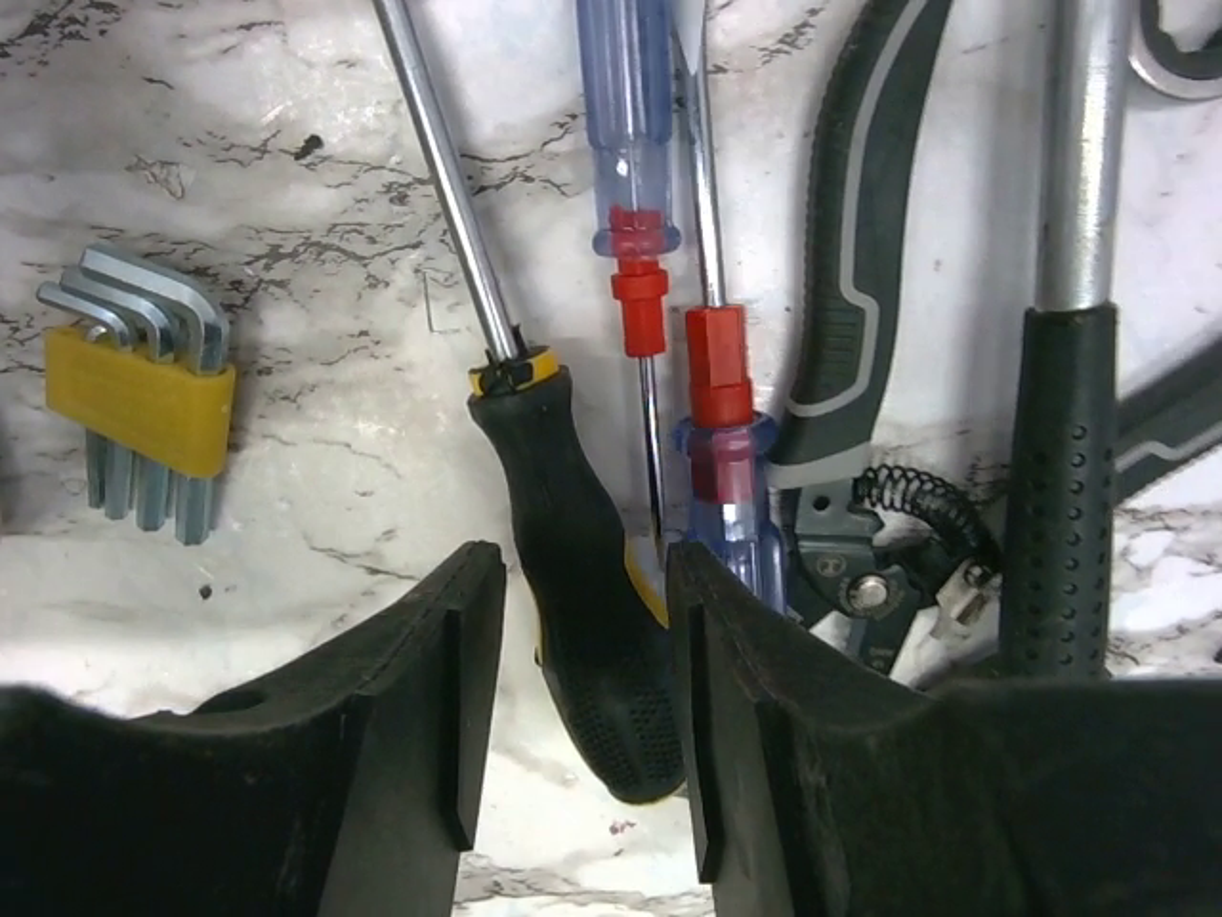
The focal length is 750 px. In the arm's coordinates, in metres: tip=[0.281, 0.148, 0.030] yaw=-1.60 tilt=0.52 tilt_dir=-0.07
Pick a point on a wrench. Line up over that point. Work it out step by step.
Wrench: pixel (107, 488)
Going straight down, the gripper lands at: (585, 561)
Gap right in the image ≈ -0.099 m
Gap up in the image ≈ 0.013 m
Image right, in the arm's axes = (cos(yaw), sin(yaw)) = (cos(-1.60), sin(-1.60)) = (-0.029, -1.000)
Image up, in the arm's axes = (-sin(yaw), cos(yaw)) = (1.000, -0.029)
Move = gap right * image right + gap up * image up = -0.099 * (-0.029, -1.000) + 0.013 * (1.000, -0.029) = (0.016, 0.099) m
New position = tip + move = (0.281, 0.148) + (0.016, 0.099) = (0.297, 0.247) m
Length of the move = sqrt(0.016^2 + 0.099^2) = 0.100 m
Lined up already (within 0.02 m)? 0.100 >= 0.02, so no
